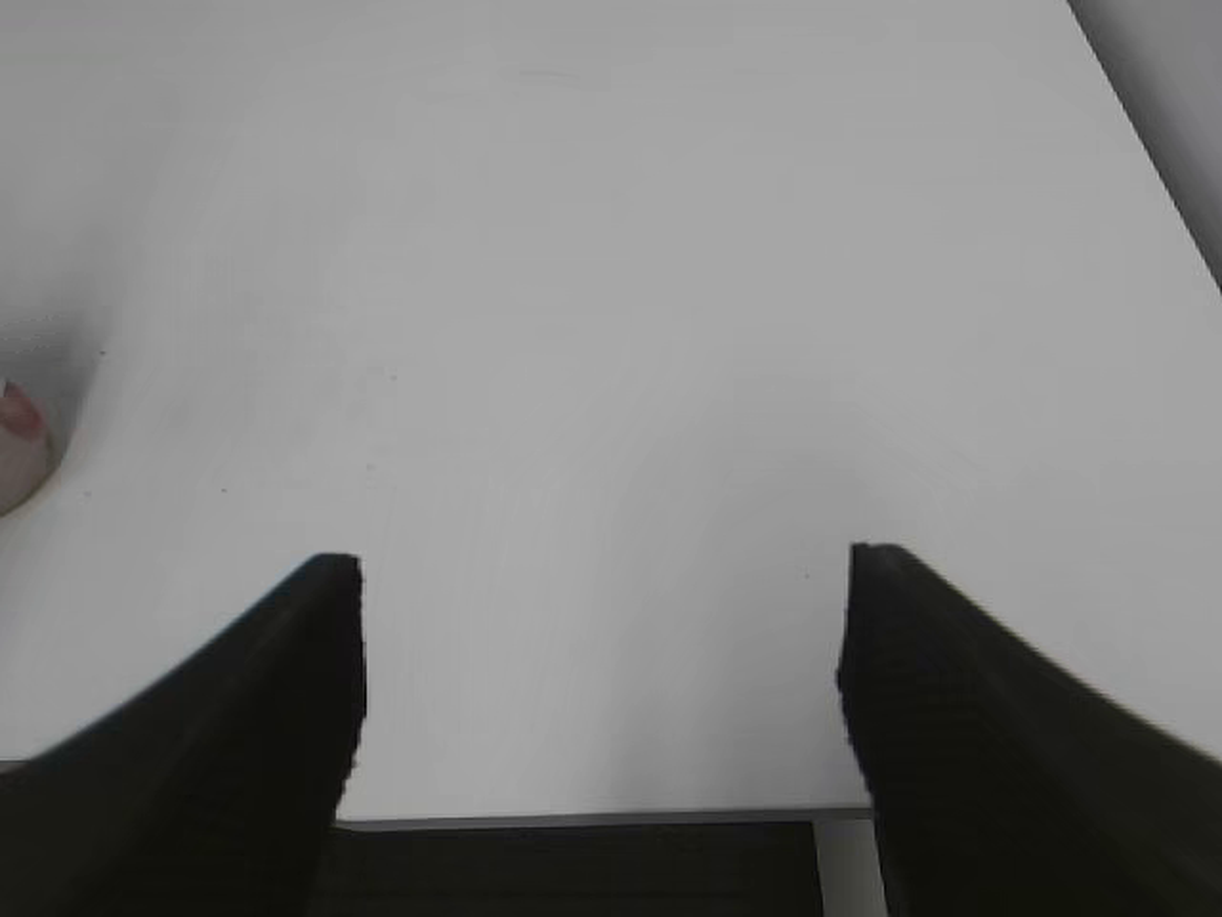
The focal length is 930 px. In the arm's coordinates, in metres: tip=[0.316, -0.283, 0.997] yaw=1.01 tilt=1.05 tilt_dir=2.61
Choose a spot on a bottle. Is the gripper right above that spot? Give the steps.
Bottle: at (23, 425)
Spot straight below the gripper: (630, 913)
Gap right in the picture ≈ -0.260 m
Gap up in the picture ≈ 0.197 m
Picture right, in the arm's axes = (cos(yaw), sin(yaw)) = (cos(1.01), sin(1.01)) = (0.532, 0.847)
Picture up, in the arm's axes = (-sin(yaw), cos(yaw)) = (-0.847, 0.532)
Move = gap right × picture right + gap up × picture up = -0.260 × (0.532, 0.847) + 0.197 × (-0.847, 0.532) = (-0.305, -0.115) m
New position = tip + move = (0.316, -0.283) + (-0.305, -0.115) = (0.011, -0.398) m
Length of the move = √((-0.305)² + (-0.115)²) = 0.326 m
Lined up (within 0.02 m)? 0.326 ≥ 0.02, so no
